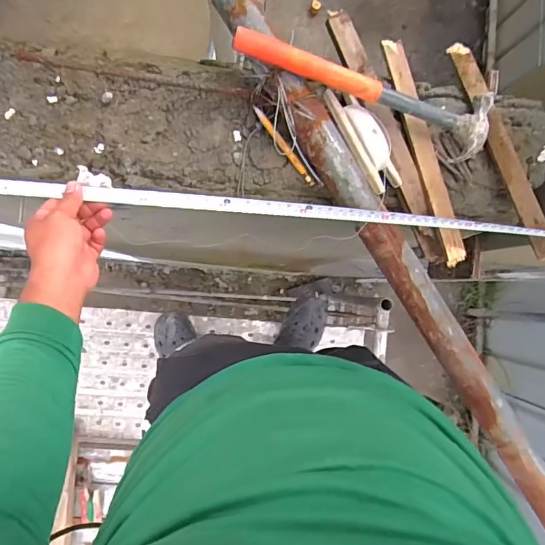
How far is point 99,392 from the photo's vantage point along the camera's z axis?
1431mm

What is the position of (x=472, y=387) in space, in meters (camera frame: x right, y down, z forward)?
(0.257, 0.148, 0.602)

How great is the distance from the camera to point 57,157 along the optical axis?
0.622 metres

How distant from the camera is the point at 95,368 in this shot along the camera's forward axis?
1.444m

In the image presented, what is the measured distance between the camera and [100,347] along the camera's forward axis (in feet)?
4.702

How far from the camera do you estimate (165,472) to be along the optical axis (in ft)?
1.146

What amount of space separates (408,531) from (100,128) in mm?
556

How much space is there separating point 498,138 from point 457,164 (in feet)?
0.221

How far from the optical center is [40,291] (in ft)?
1.599

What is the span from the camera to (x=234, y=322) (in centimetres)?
144.0

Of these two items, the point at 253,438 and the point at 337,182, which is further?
the point at 337,182

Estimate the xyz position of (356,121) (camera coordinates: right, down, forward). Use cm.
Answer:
(10.7, -19.1, 59.2)

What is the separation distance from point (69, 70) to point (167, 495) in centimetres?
54.1

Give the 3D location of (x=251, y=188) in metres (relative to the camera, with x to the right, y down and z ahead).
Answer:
(-0.028, -0.114, 0.632)

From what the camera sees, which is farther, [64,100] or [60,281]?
[64,100]

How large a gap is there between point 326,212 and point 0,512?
0.431 m

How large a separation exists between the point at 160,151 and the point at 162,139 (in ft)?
0.053

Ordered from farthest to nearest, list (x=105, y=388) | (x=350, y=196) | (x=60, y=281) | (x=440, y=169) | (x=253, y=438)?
(x=105, y=388) > (x=440, y=169) > (x=350, y=196) > (x=60, y=281) > (x=253, y=438)

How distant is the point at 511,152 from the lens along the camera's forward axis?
2.080 ft

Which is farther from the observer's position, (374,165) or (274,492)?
(374,165)

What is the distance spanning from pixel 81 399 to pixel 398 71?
50.53 inches

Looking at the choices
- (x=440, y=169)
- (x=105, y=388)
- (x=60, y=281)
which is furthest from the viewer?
(x=105, y=388)

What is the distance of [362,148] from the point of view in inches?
23.12
